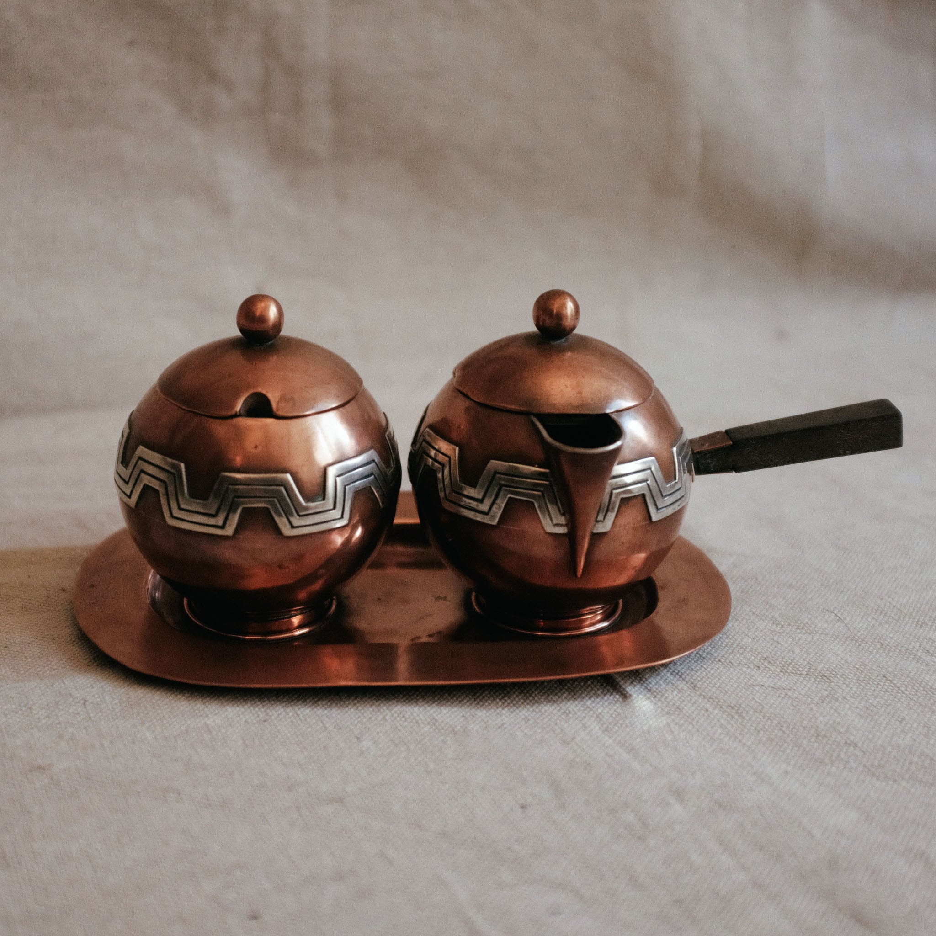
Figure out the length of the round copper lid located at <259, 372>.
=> 62 mm
